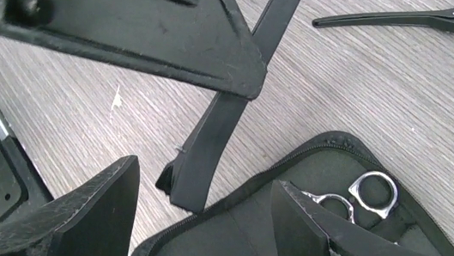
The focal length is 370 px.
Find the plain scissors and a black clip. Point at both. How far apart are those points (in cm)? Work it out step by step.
Plain scissors: pixel (354, 190), depth ≈ 25.3 cm
Black clip: pixel (450, 20), depth ≈ 25.9 cm
Gap across the image ≈ 13.8 cm
Depth gap = 25.9 - 25.3 = 0.6 cm
Total distance = √(gap across the image² + depth gap²) = √(13.8² + 0.6²) = 13.8 cm
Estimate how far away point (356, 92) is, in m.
0.278
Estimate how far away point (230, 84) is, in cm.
12.3
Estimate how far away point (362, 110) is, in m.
0.274
